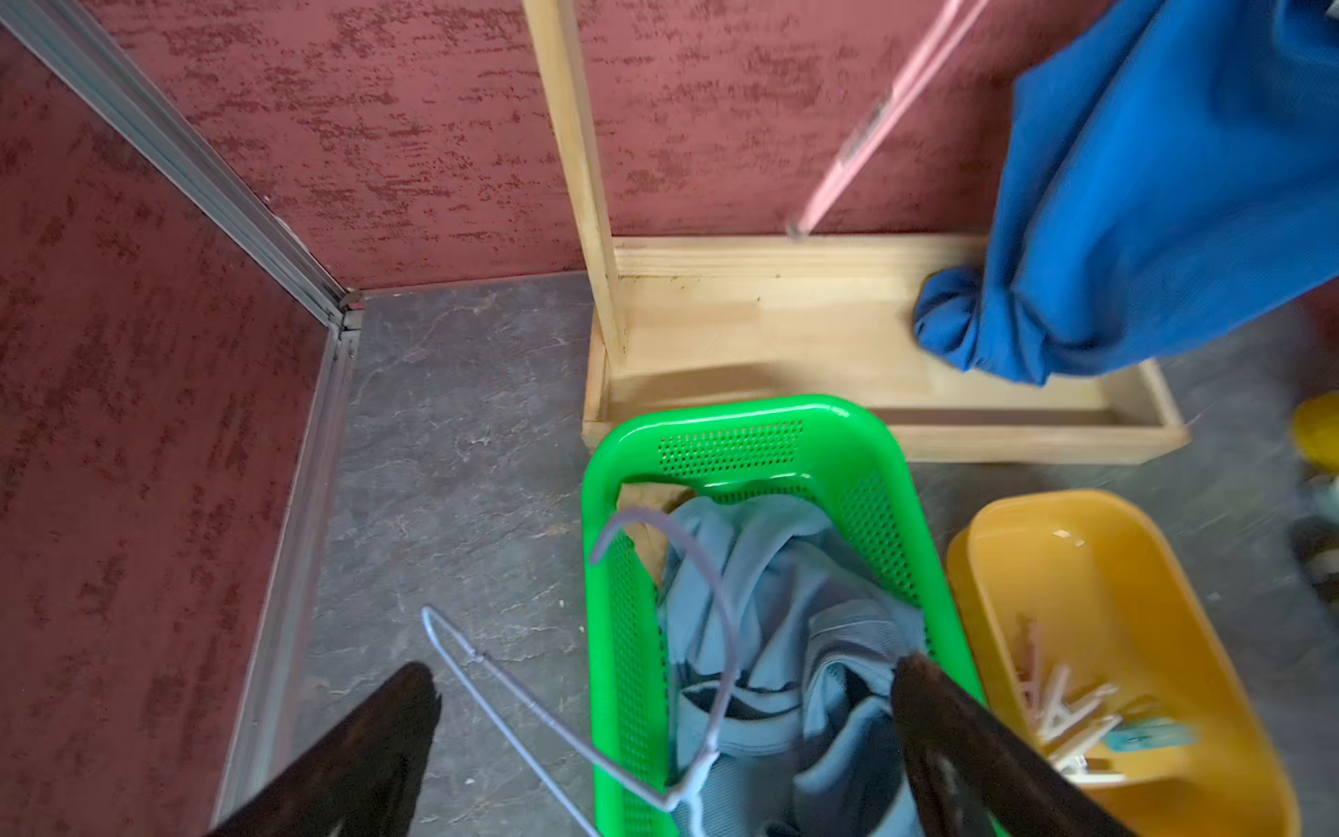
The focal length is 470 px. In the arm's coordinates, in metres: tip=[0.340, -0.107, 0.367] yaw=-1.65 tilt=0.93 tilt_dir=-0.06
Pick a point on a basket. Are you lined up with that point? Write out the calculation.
Basket: pixel (806, 446)
Where the gripper would land if lowered straight down: (673, 669)
Offset right in the image ~ 0.128 m
Offset up in the image ~ 0.178 m
Image right, in the arm's axes = (cos(yaw), sin(yaw)) = (cos(-1.65), sin(-1.65)) = (-0.079, -0.997)
Image up, in the arm's axes = (-sin(yaw), cos(yaw)) = (0.997, -0.079)
Move = offset right * image right + offset up * image up = 0.128 * (-0.079, -0.997) + 0.178 * (0.997, -0.079) = (0.167, -0.142) m
Target = tip + move = (0.340, -0.107) + (0.167, -0.142) = (0.507, -0.249) m
Distance to move = sqrt(0.167**2 + (-0.142)**2) = 0.219 m
Lined up (within 0.02 m)? 0.219 >= 0.02, so no
